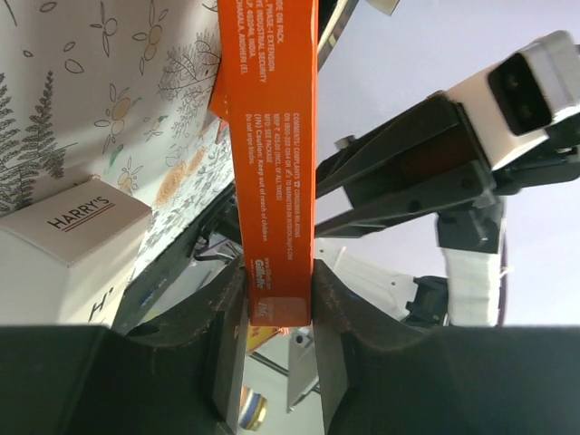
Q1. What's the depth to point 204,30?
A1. 20.0 centimetres

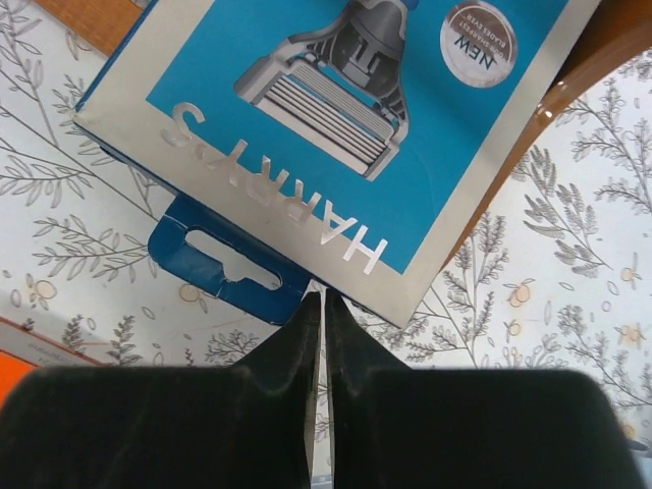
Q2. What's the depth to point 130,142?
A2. 10.1 centimetres

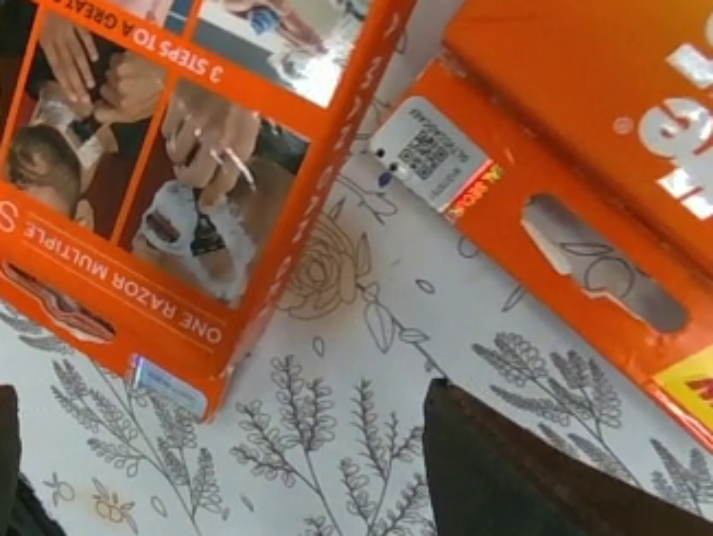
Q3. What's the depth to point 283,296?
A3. 20.3 centimetres

